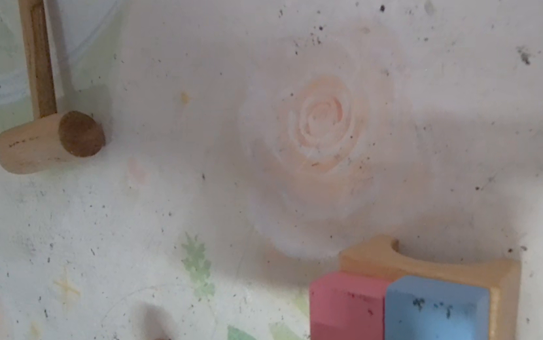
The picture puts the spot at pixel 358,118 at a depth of 18 centimeters.
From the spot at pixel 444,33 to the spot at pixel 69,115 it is 22 centimeters.
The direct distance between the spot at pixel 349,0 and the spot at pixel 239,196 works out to 10 centimeters.
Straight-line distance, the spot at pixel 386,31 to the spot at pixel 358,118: 3 centimeters.
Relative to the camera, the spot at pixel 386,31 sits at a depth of 17 centimeters.
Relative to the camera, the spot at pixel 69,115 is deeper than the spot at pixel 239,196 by 6 centimeters.
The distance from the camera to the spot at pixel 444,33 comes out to 15 centimeters.
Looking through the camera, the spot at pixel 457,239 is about 15 centimeters away.
